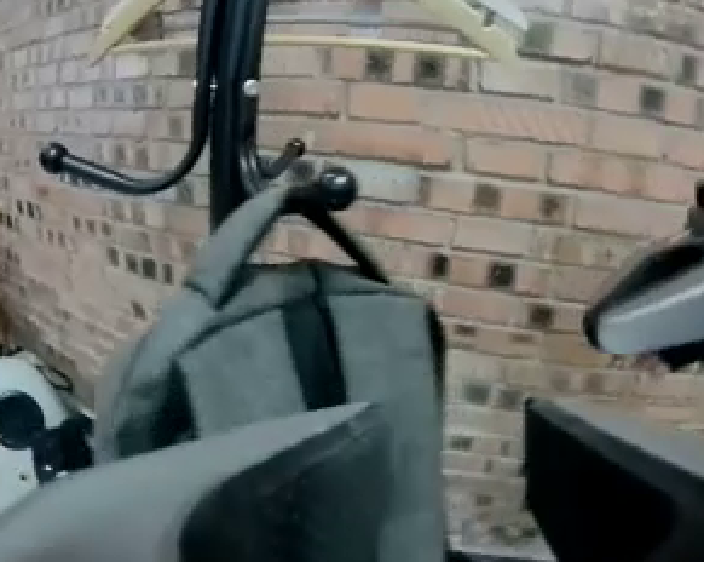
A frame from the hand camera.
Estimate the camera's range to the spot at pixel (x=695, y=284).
Roughly 3.9 in.
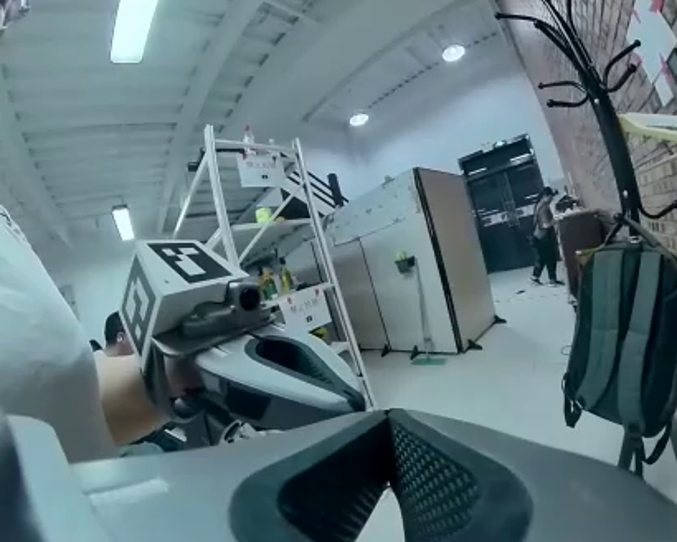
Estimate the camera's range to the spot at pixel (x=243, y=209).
Roughly 86.5 in.
